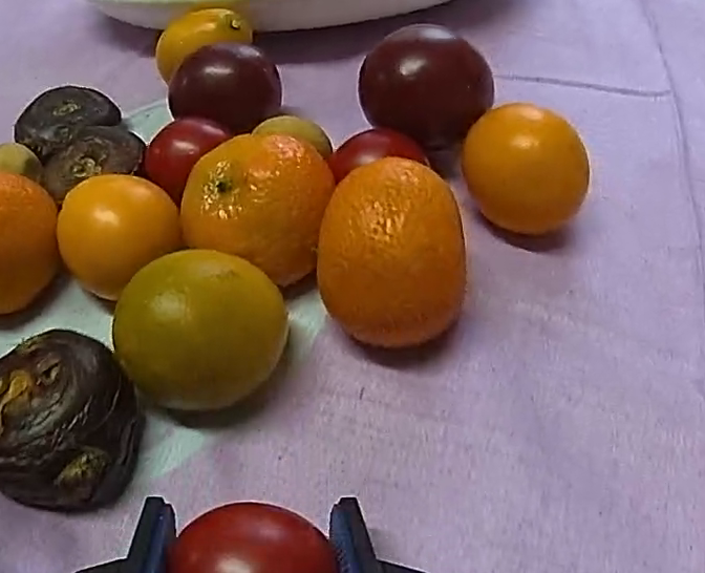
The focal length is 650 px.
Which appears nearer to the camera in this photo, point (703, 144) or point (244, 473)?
point (244, 473)

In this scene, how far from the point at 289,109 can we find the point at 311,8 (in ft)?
0.152

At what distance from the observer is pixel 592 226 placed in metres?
0.189

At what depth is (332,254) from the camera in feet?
0.488

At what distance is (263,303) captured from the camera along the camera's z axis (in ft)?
0.466

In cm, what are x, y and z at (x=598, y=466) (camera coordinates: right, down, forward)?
(5.7, 3.9, 13.6)

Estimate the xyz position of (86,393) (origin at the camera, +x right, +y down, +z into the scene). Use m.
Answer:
(-0.059, 0.023, 0.133)

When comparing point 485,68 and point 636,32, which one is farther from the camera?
point 636,32

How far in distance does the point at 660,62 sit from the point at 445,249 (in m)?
0.192

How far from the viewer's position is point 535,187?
170 mm

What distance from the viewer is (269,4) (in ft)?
0.796

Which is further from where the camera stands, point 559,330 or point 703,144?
point 703,144

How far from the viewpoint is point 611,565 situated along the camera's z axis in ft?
0.395

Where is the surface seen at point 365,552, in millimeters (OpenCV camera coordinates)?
(3, 43, 98)

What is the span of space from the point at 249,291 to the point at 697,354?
0.384ft

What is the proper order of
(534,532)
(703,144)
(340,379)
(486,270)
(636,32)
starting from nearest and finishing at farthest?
(534,532) < (340,379) < (486,270) < (703,144) < (636,32)

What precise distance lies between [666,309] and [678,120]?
0.103 meters

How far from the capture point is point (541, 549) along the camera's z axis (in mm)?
125

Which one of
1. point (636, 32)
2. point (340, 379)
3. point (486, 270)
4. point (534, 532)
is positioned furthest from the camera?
point (636, 32)

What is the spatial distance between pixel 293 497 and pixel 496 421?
1.98 inches

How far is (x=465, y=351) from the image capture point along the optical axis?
16.1cm

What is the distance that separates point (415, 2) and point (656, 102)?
10.8cm

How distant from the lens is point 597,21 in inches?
11.22
